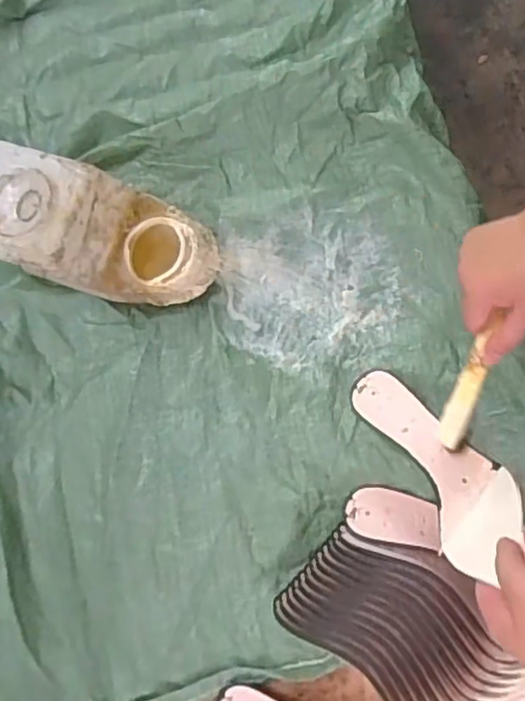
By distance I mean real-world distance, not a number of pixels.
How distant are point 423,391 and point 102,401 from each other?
310 mm

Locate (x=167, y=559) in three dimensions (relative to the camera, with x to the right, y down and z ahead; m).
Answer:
(-0.079, 0.175, 0.623)

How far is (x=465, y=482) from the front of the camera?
519 mm

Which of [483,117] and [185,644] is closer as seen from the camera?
[185,644]

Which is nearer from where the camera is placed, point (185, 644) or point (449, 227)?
point (449, 227)

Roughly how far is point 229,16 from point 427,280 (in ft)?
1.232

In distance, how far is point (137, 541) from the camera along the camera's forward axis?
0.623 m

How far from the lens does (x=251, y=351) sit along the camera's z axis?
0.611 meters

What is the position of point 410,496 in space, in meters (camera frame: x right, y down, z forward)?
(0.141, 0.125, 0.581)

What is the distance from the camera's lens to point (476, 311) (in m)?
0.471

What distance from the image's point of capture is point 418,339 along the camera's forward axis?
582 millimetres

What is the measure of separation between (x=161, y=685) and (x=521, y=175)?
111.1 centimetres

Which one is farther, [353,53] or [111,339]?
[111,339]

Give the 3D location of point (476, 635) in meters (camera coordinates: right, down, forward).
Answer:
(0.177, 0.215, 0.524)

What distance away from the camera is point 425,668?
0.532m

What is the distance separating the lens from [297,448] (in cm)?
59.8

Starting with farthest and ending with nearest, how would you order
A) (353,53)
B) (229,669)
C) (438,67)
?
(438,67), (229,669), (353,53)

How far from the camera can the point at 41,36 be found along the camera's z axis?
0.648m

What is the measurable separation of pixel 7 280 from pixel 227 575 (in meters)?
0.353

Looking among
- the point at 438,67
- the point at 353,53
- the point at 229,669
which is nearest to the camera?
the point at 353,53

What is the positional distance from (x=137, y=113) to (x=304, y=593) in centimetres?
49.1

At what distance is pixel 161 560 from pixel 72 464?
0.398ft

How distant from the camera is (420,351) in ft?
1.906
